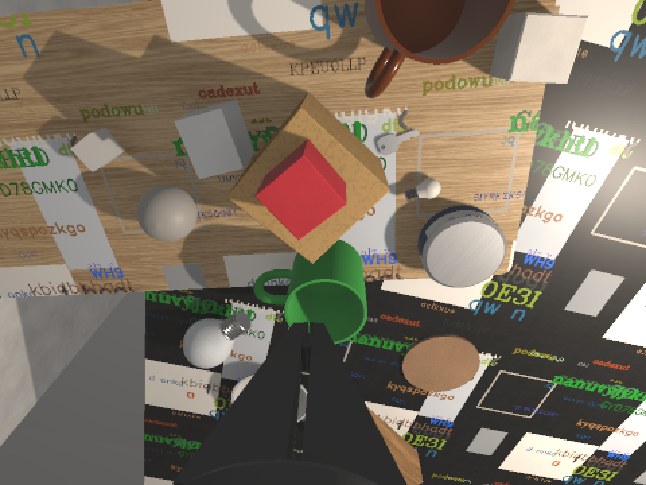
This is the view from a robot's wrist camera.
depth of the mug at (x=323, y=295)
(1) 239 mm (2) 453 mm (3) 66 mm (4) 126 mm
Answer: 2
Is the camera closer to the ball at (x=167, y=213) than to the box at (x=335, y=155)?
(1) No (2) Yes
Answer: 1
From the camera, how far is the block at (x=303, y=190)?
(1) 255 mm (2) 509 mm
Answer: 1
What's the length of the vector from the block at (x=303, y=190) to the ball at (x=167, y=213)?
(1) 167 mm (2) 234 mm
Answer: 1
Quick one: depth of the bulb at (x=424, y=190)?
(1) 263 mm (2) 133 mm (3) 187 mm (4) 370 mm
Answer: 4
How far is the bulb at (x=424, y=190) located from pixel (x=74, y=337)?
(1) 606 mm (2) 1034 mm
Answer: 2
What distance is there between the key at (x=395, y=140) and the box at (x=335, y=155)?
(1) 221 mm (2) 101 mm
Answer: 2
